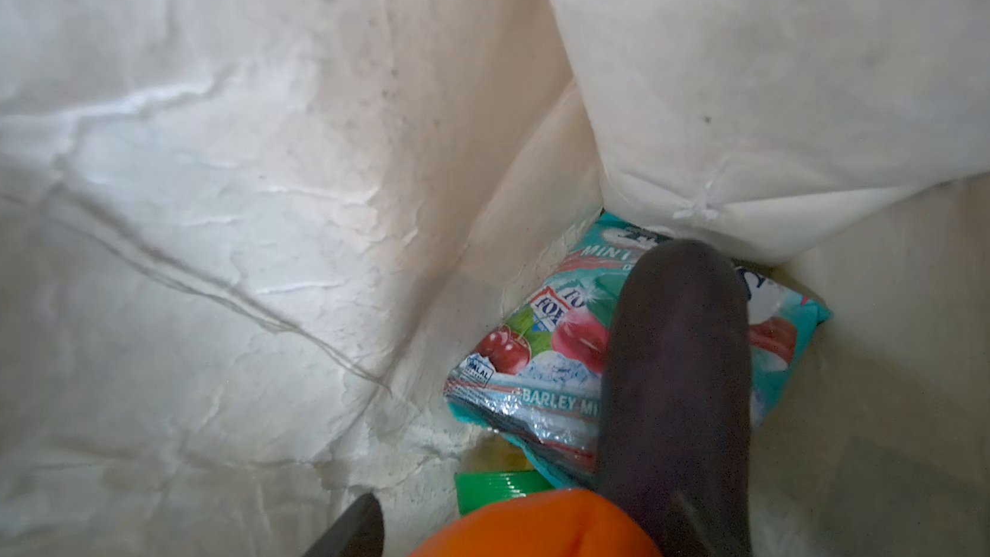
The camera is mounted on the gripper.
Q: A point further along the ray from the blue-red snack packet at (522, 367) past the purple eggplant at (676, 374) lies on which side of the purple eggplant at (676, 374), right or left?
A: Right.
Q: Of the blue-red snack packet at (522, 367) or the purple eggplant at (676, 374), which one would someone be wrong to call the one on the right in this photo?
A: The blue-red snack packet.
